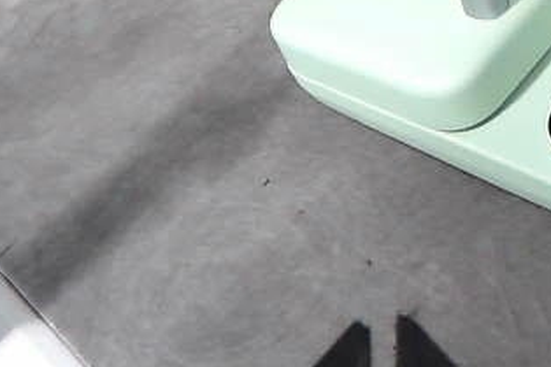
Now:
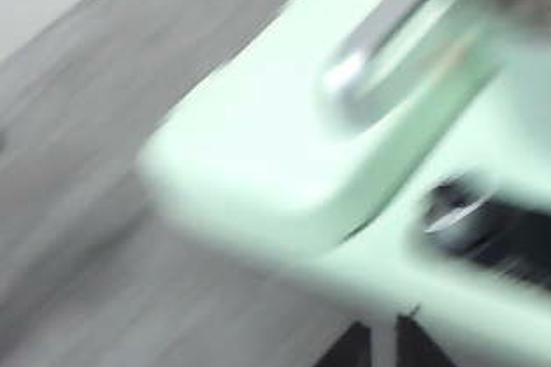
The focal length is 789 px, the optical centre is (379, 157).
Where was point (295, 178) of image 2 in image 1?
[425, 61]
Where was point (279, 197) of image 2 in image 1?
[408, 80]
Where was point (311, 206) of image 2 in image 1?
[442, 92]
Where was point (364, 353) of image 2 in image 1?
on the gripper
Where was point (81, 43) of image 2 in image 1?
out of view
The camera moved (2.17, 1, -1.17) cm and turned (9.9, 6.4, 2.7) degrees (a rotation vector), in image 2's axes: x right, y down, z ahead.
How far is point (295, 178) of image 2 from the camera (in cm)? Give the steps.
In image 1: (425, 61)
Lens distortion: small
Corrected for the turn = (425, 61) rotated by (-9.9, -6.4, -2.7) degrees = (335, 198)
Disparity in x = 335 − 295 = 40 px
Pixels from centre = 335 − 379 = -44 px
Depth = (focal length × move right − pixels from centre × move ahead) / disparity = (789 × 2.17 − (-44) × (-1.17)) / 40 = (1712.13 − 51.48) / 40 = 1660.65 / 40 = 41.5 cm
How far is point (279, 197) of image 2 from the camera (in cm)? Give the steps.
In image 1: (408, 80)
Lens distortion: small
Corrected for the turn = (408, 80) rotated by (-9.9, -6.4, -2.7) degrees = (319, 218)
Disparity in x = 319 − 279 = 40 px
Pixels from centre = 319 − 379 = -60 px
Depth = (focal length × move right − pixels from centre × move ahead) / disparity = (789 × 2.17 − (-60) × (-1.17)) / 40 = (1712.13 − 70.2) / 40 = 1641.93 / 40 = 41.0 cm
